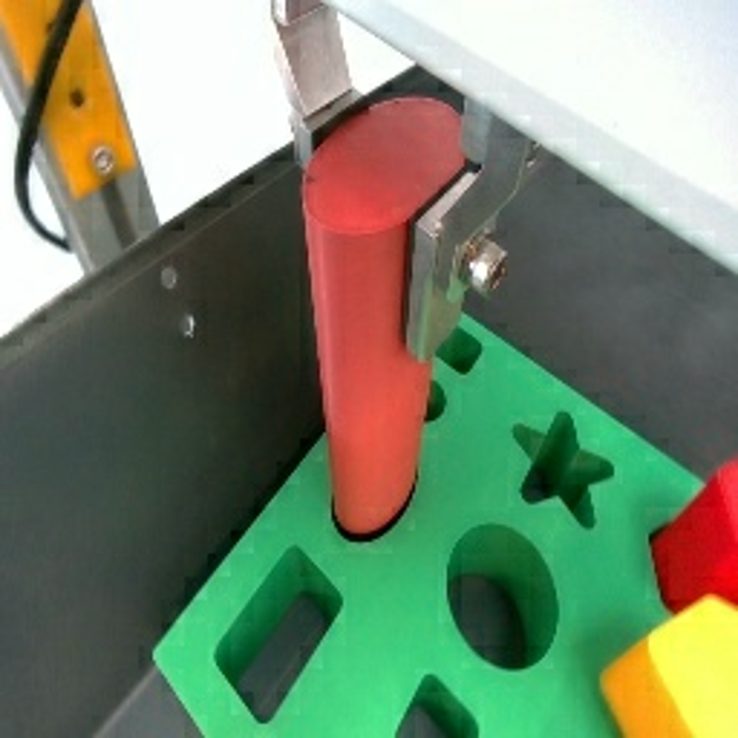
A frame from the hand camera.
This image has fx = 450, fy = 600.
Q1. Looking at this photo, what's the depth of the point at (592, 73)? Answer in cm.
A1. 6

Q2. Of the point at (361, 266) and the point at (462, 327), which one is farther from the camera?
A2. point at (462, 327)

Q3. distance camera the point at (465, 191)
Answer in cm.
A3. 11

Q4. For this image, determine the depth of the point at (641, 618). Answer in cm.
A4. 21

